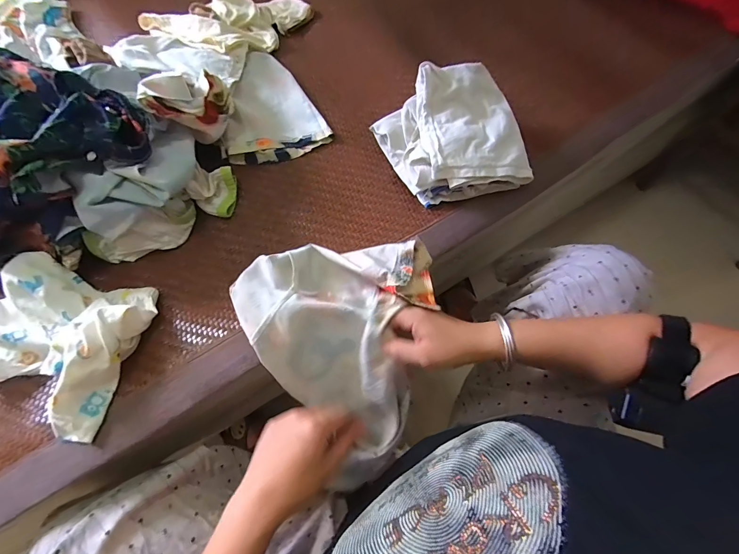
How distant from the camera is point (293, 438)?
1.004ft

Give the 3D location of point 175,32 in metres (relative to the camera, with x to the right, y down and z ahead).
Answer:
(-0.350, -0.440, 0.612)

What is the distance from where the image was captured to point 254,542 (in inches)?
10.87

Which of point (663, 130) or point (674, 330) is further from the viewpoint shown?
point (663, 130)

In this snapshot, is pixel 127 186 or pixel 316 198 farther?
pixel 316 198

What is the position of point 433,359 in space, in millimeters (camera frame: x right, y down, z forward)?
(65, 84, 344)

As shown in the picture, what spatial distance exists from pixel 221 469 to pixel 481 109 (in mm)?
607

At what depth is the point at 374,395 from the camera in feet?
1.328

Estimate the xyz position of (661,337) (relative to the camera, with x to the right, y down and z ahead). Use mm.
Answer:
(269, 56, 313)

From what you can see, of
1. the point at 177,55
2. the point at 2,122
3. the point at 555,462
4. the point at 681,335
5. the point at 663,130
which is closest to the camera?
the point at 555,462

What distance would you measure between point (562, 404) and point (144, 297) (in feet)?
1.689

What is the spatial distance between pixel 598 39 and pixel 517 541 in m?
0.927

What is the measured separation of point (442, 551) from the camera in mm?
213

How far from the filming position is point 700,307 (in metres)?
1.146

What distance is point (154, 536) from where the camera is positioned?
13.56 inches

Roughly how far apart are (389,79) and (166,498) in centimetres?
69.9

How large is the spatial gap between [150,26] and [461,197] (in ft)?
2.212

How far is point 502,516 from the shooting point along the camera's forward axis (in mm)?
211

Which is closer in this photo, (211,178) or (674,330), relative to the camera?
(674,330)

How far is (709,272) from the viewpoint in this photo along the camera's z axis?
1036mm

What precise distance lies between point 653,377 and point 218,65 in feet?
2.345

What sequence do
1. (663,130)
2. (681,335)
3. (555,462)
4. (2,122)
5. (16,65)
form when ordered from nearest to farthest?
(555,462) → (681,335) → (2,122) → (16,65) → (663,130)

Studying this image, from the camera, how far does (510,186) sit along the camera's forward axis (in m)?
0.504
